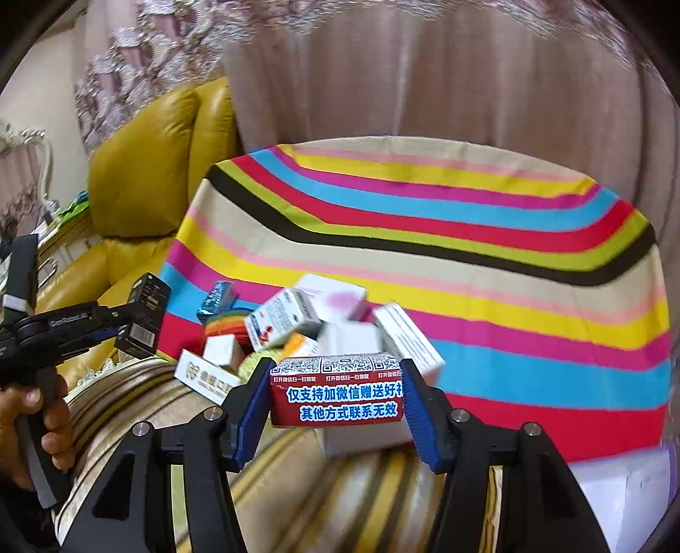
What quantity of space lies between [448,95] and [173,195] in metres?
0.695

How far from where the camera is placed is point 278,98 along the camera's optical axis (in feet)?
1.808

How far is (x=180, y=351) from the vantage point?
0.298m

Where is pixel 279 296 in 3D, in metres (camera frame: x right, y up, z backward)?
(-0.055, -0.003, -0.251)

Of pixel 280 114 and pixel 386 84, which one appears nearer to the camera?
pixel 386 84

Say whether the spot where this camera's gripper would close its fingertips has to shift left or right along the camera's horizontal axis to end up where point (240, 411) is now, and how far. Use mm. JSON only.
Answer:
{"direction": "left", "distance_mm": 33}

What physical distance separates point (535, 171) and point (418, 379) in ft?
2.097

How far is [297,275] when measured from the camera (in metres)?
0.403

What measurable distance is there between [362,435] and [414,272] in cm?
27.0

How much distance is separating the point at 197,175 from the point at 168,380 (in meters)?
0.501

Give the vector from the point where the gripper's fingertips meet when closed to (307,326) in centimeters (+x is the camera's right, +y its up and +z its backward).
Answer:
(-2.8, 0.5, -11.2)

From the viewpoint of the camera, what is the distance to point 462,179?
0.512m

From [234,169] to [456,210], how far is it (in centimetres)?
47.2

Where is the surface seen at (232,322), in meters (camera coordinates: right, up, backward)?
(-0.119, -0.034, -0.286)

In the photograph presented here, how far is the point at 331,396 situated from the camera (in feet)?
0.325

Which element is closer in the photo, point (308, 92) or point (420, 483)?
point (420, 483)

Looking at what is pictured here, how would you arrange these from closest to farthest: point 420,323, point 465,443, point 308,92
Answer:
point 465,443 → point 420,323 → point 308,92

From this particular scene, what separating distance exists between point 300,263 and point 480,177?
17.76 inches

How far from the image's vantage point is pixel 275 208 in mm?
492

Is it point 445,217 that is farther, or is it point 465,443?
point 445,217

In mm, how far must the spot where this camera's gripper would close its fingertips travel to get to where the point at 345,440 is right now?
70

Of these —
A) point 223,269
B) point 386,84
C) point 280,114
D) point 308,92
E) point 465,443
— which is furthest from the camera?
point 280,114

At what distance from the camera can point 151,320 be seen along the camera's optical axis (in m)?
0.187

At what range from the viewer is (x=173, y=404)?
0.596 ft

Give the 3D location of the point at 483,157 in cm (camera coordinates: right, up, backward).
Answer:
(34.2, 31.6, -48.2)

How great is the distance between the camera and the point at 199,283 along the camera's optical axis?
1.310ft

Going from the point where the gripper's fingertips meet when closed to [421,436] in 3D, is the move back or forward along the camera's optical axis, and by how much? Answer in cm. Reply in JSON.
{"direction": "back", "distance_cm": 5.3}
